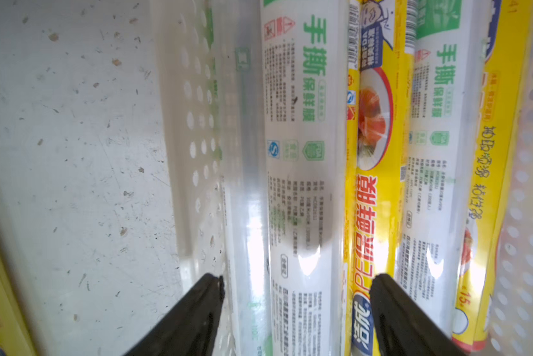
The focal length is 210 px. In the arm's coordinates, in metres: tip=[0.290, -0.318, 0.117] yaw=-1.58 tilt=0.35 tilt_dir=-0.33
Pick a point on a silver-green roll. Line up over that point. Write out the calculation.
Silver-green roll: pixel (299, 138)
Where the gripper would land: (292, 256)
Gap right in the picture ≈ 0.003 m
Gap up in the picture ≈ 0.060 m
Picture right, in the arm's axes = (cos(yaw), sin(yaw)) = (cos(-1.58), sin(-1.58)) = (-0.009, -1.000)
Picture up, in the arm's axes = (-sin(yaw), cos(yaw)) = (1.000, -0.009)
Move = gap right * picture right + gap up * picture up = 0.003 * (-0.009, -1.000) + 0.060 * (1.000, -0.009) = (0.060, -0.004) m
New position = tip + move = (0.290, -0.318) + (0.060, -0.004) = (0.350, -0.322) m
Length of the move = sqrt(0.060^2 + (-0.004)^2) = 0.060 m
Lined up before the move (within 0.02 m)? 0.060 >= 0.02, so no
